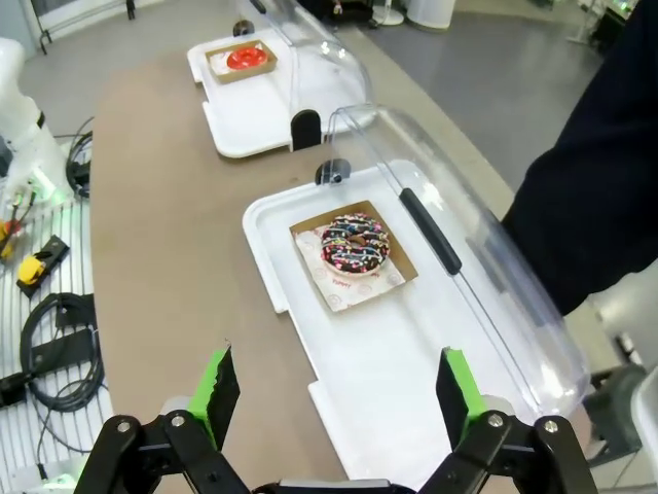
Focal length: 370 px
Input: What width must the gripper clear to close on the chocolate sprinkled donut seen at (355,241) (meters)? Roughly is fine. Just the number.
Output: 0.09
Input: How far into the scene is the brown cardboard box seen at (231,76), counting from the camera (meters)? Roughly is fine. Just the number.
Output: 0.72
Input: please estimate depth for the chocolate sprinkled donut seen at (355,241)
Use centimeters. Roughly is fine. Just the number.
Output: 50
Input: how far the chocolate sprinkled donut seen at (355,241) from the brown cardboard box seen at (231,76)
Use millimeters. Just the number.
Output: 492
